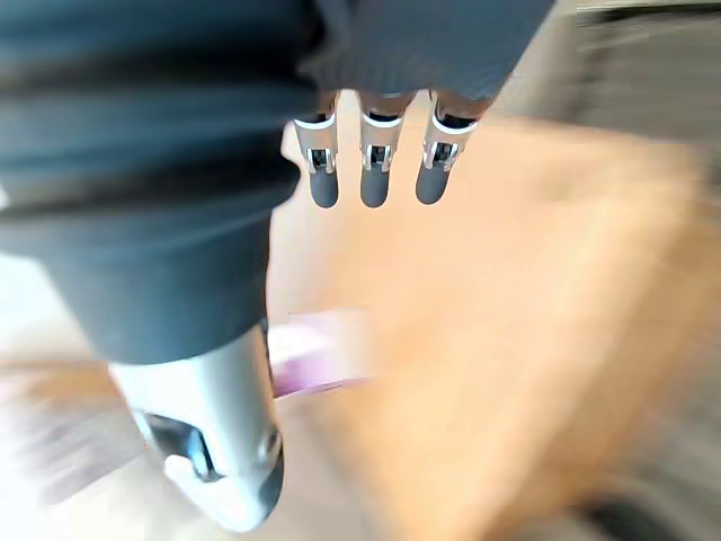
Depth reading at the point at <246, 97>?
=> about 48 millimetres
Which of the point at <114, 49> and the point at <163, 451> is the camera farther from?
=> the point at <163, 451>
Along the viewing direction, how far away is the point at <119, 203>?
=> about 47 millimetres
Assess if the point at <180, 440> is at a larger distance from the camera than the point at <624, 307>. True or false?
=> false
